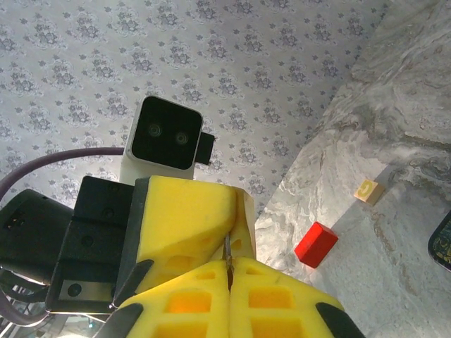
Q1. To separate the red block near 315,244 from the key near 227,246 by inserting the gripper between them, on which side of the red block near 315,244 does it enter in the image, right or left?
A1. Left

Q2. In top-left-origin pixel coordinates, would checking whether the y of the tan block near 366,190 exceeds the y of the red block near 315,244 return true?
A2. No

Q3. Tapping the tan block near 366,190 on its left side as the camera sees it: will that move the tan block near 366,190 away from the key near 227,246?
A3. Yes

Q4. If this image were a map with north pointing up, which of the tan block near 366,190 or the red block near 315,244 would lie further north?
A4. The tan block

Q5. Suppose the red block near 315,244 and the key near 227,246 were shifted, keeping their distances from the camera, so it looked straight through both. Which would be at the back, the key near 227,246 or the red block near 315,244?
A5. The red block

